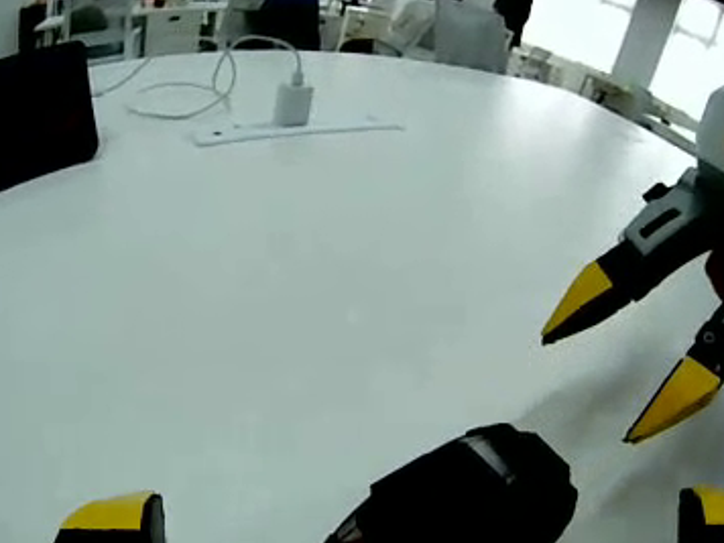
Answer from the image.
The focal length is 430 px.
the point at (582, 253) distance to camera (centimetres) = 39.1
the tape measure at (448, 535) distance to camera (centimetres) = 8.9
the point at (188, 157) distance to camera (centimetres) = 41.5
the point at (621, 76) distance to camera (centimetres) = 441.6
